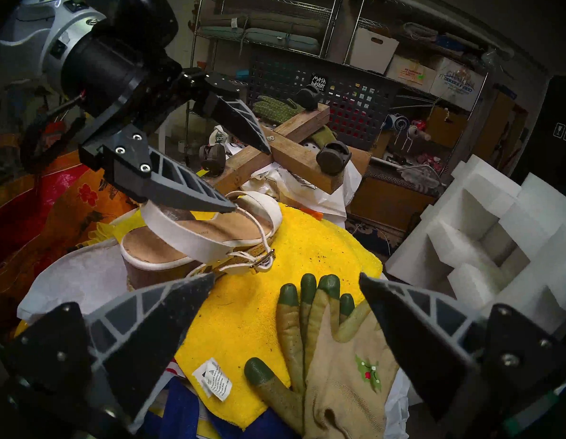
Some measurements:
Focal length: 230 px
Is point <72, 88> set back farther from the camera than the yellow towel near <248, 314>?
no
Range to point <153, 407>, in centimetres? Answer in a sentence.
I'd say 16.8 centimetres.
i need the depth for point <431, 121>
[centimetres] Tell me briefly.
Looks like 177.6 centimetres.
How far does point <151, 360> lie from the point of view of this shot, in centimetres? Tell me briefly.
6.7 centimetres.
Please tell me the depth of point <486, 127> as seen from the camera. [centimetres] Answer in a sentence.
The depth is 197.8 centimetres.
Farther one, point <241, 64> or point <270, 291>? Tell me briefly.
point <241, 64>
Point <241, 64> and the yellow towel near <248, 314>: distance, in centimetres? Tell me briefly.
About 251.0 centimetres apart.
